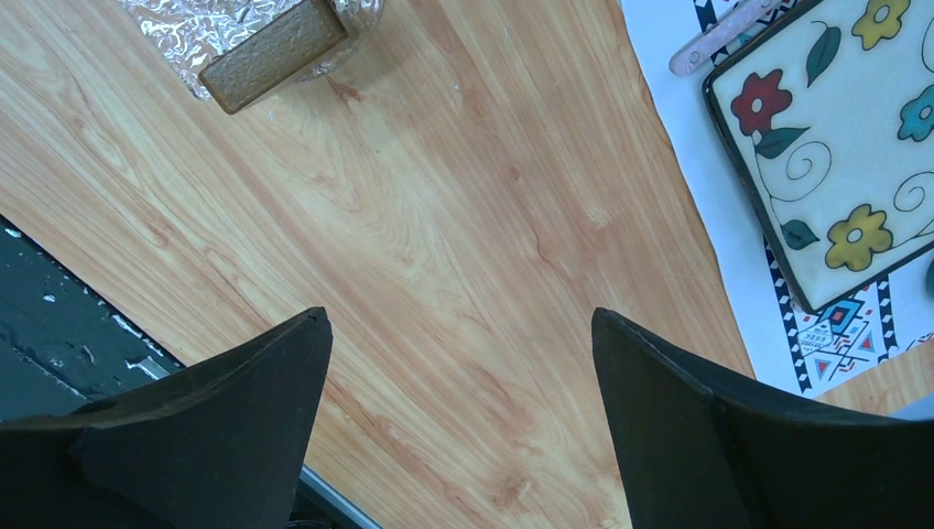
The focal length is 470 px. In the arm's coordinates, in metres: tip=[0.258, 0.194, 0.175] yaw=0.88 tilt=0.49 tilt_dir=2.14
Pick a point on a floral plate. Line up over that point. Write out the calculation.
Floral plate: pixel (837, 132)
Where the gripper would land: (414, 189)
Gap right in the image ~ 0.273 m
Gap up in the image ~ 0.027 m
Image right, in the arm's axes = (cos(yaw), sin(yaw)) = (cos(0.88), sin(0.88)) = (0.637, 0.771)
Image up, in the arm's axes = (-sin(yaw), cos(yaw)) = (-0.771, 0.637)
Move = gap right * image right + gap up * image up = 0.273 * (0.637, 0.771) + 0.027 * (-0.771, 0.637) = (0.153, 0.228) m
Target = tip + move = (0.258, 0.194) + (0.153, 0.228) = (0.411, 0.422) m
Distance to move = sqrt(0.153**2 + 0.228**2) = 0.275 m
Lined up before moving (within 0.02 m)? 0.275 >= 0.02, so no
